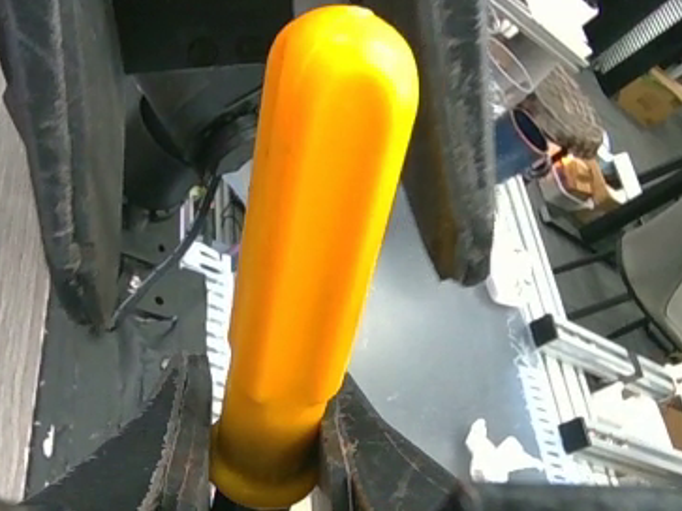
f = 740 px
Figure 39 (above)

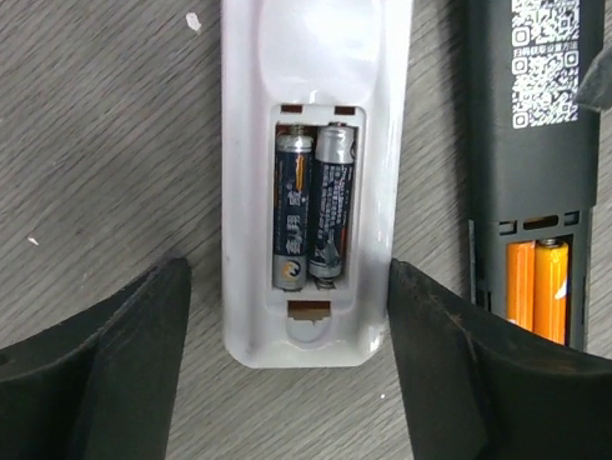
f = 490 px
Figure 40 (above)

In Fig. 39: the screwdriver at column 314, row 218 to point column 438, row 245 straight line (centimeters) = 2.3
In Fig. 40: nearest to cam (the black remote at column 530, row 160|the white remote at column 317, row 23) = white remote
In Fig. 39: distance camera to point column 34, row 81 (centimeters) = 9.1
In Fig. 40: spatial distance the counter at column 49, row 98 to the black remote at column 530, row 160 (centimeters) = 13.6
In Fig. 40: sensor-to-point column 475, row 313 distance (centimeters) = 10.2
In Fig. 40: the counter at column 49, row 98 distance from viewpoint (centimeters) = 13.4
